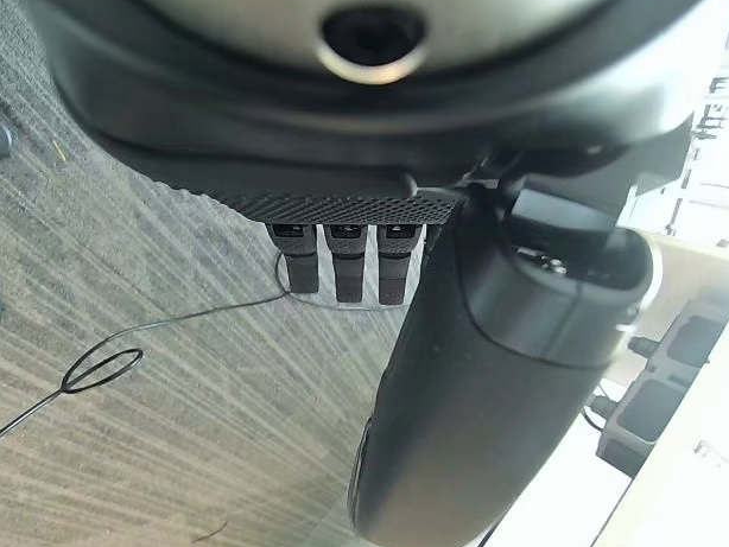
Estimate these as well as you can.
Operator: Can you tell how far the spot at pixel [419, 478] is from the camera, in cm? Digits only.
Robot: 8.0
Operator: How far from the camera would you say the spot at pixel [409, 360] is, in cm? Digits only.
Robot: 7.5
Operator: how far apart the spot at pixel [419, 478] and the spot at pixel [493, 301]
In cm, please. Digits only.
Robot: 4.7
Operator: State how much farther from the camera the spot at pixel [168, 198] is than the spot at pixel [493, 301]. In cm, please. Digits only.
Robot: 52.4
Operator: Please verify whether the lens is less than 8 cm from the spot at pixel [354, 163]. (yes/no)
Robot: yes
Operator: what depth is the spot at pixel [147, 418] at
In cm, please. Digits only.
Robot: 70.0
